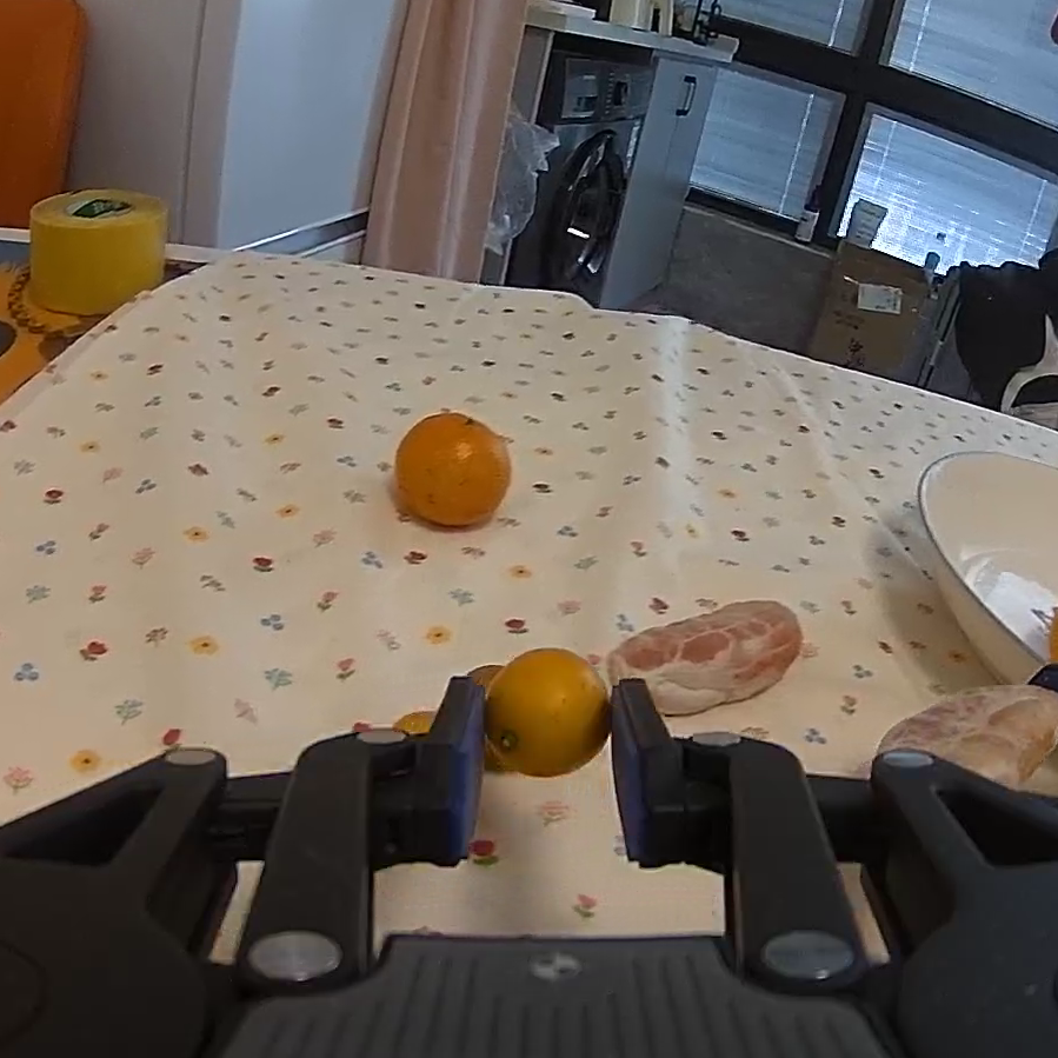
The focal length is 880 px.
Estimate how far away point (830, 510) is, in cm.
38.7
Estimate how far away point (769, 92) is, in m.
2.615
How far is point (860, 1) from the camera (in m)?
2.371
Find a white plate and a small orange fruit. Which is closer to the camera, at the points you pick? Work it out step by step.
White plate: at (1022, 531), depth ≈ 38.0 cm
Small orange fruit: at (453, 463), depth ≈ 30.4 cm
Compare the depths: 30.4 < 38.0
Closer to the camera: small orange fruit
